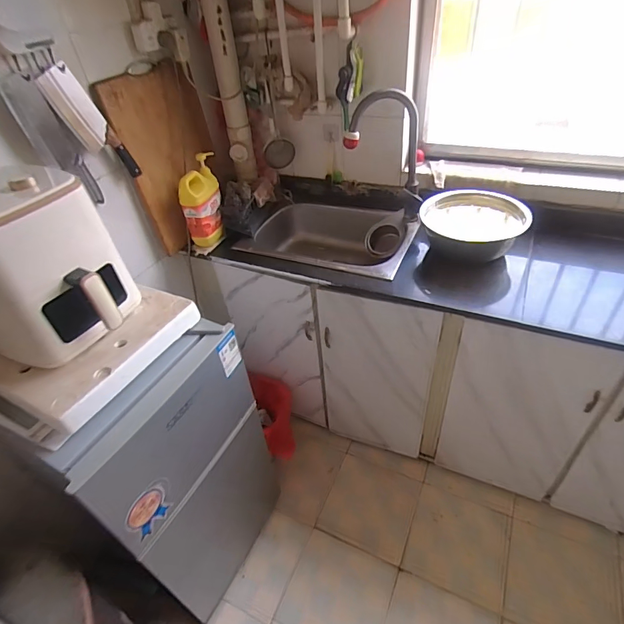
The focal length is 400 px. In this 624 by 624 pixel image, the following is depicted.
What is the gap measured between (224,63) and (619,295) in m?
1.601

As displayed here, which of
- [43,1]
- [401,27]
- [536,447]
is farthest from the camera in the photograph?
[536,447]

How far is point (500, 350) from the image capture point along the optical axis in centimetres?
99.7

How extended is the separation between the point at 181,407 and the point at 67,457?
0.674 ft

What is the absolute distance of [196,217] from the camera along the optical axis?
1.189m

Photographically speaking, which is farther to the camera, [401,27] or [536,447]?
[536,447]

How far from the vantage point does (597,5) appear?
112.9 centimetres

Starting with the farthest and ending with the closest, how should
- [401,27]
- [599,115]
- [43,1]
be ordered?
1. [599,115]
2. [401,27]
3. [43,1]

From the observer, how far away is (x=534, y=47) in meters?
1.246

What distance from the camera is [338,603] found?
3.833 ft

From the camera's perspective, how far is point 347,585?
119.9 cm

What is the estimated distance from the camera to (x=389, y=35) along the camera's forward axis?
1048 millimetres

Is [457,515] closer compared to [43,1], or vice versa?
[43,1]

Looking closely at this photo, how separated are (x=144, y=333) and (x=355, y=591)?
998 mm

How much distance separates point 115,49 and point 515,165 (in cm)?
117.9

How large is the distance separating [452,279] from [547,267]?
0.734m

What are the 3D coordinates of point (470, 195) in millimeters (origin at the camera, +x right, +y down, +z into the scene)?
(449, -332, 1126)

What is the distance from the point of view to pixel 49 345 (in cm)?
70.3

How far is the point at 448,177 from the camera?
1.199m

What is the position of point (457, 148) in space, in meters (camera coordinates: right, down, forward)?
(0.459, -0.518, 1.258)

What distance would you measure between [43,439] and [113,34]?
101.3cm

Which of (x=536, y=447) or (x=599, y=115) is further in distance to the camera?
(x=599, y=115)

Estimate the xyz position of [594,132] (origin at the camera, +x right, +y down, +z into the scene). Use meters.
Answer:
(0.926, -0.589, 1.302)
